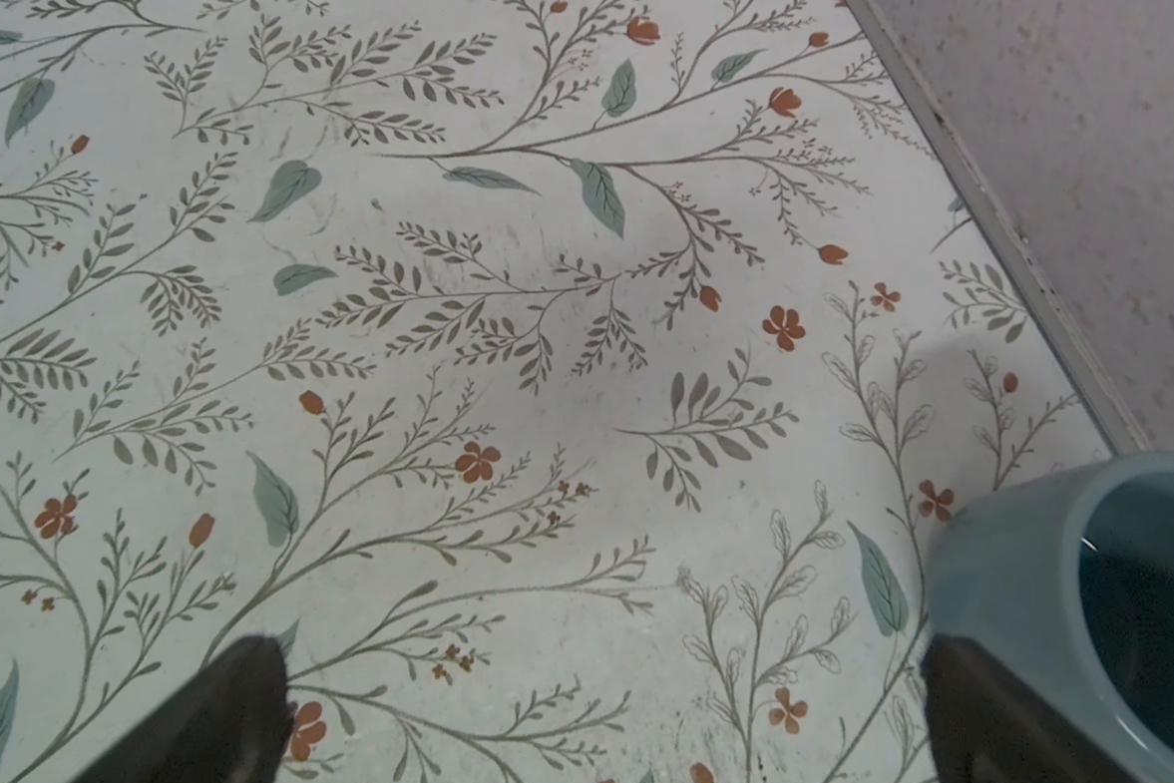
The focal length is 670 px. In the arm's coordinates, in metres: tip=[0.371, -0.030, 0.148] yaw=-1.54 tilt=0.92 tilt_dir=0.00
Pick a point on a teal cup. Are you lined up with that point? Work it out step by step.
Teal cup: pixel (1152, 627)
Spot straight below the gripper: (591, 666)
Offset right in the picture: about 0.183 m
Offset up in the picture: about 0.011 m
Picture right, in the arm's axes = (cos(yaw), sin(yaw)) = (cos(-1.54), sin(-1.54)) = (0.031, -1.000)
Picture up, in the arm's axes = (-sin(yaw), cos(yaw)) = (1.000, 0.031)
Move = offset right * picture right + offset up * picture up = 0.183 * (0.031, -1.000) + 0.011 * (1.000, 0.031) = (0.017, -0.183) m
New position = tip + move = (0.371, -0.030) + (0.017, -0.183) = (0.388, -0.213) m
Distance to move = sqrt(0.017^2 + (-0.183)^2) = 0.184 m
Lined up (within 0.02 m)? 0.184 >= 0.02, so no
